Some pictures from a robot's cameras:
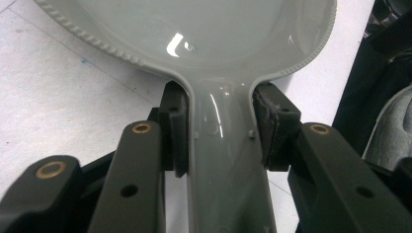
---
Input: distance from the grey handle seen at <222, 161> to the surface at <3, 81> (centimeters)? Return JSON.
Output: {"estimate_cm": 10.6}
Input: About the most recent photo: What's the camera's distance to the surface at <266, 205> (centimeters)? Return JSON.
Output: {"estimate_cm": 7.7}
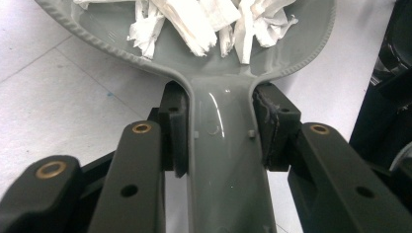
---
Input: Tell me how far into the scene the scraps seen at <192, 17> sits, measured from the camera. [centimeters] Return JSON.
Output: {"estimate_cm": 11.8}
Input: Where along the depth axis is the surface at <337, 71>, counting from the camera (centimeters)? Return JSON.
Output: {"estimate_cm": 19.3}
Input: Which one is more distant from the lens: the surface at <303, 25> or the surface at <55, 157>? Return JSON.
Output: {"estimate": "surface at <303, 25>"}
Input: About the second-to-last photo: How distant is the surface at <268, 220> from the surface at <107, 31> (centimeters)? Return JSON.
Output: {"estimate_cm": 10.8}
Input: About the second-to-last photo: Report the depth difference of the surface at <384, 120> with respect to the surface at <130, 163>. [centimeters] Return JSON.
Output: {"estimate_cm": 22.1}
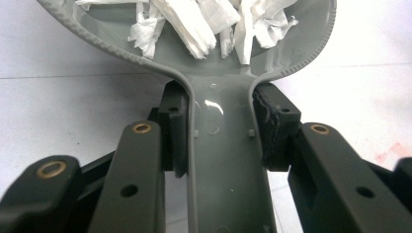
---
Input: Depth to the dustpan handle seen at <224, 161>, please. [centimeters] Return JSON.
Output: {"estimate_cm": 8.8}
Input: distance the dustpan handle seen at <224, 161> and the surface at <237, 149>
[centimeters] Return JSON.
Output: {"estimate_cm": 0.8}
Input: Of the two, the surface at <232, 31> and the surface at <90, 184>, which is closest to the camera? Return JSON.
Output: {"estimate": "surface at <90, 184>"}
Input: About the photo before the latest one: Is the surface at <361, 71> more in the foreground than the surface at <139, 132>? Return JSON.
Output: {"estimate": false}
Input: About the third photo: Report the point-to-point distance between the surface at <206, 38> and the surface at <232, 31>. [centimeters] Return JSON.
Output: {"estimate_cm": 2.5}
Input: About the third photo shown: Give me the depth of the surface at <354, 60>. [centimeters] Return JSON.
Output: {"estimate_cm": 22.8}
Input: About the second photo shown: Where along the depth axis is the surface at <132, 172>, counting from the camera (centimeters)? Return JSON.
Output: {"estimate_cm": 5.9}
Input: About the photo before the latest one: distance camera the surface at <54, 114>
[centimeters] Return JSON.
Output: {"estimate_cm": 11.3}
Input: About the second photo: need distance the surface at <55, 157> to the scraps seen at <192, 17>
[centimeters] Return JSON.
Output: {"estimate_cm": 9.5}
